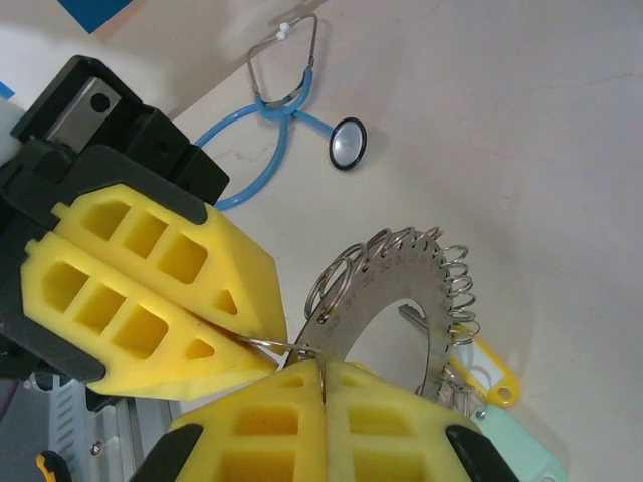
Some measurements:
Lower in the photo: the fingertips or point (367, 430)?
point (367, 430)
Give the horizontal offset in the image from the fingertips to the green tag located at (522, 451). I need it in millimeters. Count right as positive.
98
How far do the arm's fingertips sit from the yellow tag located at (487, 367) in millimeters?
159
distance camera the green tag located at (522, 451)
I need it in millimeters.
191
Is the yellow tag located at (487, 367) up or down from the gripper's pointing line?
down
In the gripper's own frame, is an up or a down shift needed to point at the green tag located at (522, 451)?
down
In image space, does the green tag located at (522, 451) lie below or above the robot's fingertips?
below
